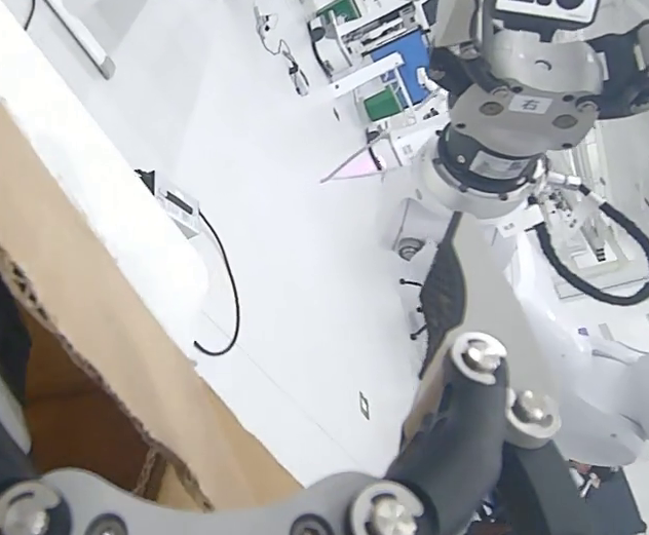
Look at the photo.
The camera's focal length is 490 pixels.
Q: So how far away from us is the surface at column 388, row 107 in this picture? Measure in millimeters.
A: 5357 mm
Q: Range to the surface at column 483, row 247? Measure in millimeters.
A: 125 mm
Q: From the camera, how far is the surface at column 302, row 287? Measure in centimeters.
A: 257.2 cm
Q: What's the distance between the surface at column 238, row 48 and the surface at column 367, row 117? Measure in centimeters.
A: 309.4 cm
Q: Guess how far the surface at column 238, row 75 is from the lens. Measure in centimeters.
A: 258.7 cm
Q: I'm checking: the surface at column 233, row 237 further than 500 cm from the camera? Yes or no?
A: No
